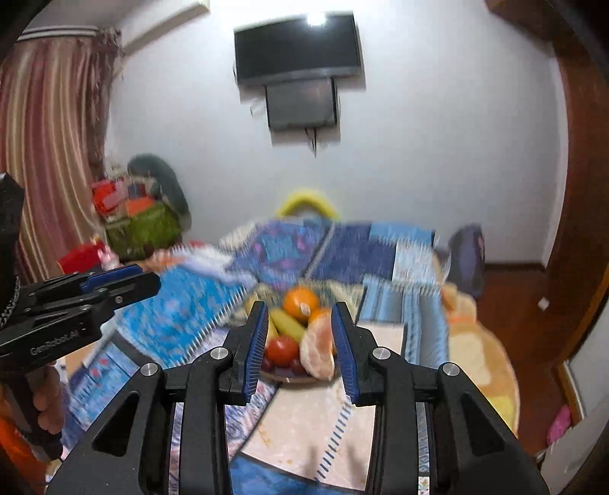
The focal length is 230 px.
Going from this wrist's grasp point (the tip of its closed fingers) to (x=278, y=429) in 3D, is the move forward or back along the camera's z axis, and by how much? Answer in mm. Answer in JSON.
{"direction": "forward", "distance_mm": 113}

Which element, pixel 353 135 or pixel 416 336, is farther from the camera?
pixel 353 135

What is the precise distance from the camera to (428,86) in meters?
0.952

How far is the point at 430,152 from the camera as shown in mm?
1145

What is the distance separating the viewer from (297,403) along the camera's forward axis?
0.916 ft

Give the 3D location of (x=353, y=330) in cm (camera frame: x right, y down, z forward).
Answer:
(2.3, 3.2, 9.2)

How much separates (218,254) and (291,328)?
362mm

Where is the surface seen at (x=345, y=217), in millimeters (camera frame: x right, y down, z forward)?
(303, -218, 1454)

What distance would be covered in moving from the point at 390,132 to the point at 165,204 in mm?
1573

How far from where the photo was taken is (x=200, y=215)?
64.87 inches

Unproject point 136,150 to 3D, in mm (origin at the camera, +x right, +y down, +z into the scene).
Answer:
(-1330, -843, 1478)

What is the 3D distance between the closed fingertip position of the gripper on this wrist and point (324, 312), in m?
0.275

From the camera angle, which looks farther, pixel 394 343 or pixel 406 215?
pixel 406 215

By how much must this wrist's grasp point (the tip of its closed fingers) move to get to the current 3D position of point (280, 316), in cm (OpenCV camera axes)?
(-3.0, 7.6, 26.9)

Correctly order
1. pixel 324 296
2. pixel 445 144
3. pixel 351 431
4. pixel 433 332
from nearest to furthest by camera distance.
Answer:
pixel 351 431, pixel 433 332, pixel 324 296, pixel 445 144

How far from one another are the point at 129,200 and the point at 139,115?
76.6 centimetres

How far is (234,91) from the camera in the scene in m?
1.192

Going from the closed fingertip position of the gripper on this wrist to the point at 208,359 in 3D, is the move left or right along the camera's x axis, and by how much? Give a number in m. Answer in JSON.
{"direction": "left", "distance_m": 0.031}

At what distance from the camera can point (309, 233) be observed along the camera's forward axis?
71.1 cm

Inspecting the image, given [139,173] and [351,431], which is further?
[139,173]

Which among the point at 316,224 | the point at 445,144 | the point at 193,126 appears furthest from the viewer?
the point at 193,126

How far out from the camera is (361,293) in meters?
0.490

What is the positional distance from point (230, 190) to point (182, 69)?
3.341ft

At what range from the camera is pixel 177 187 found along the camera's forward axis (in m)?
1.470

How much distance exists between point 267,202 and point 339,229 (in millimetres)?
889

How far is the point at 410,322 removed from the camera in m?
0.390

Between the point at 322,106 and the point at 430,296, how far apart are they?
1.108m
